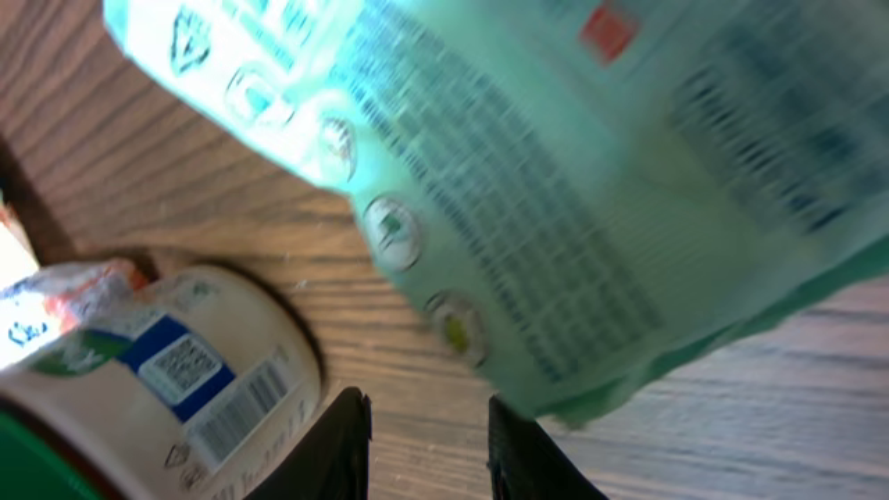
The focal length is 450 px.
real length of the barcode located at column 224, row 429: 0.03 m.
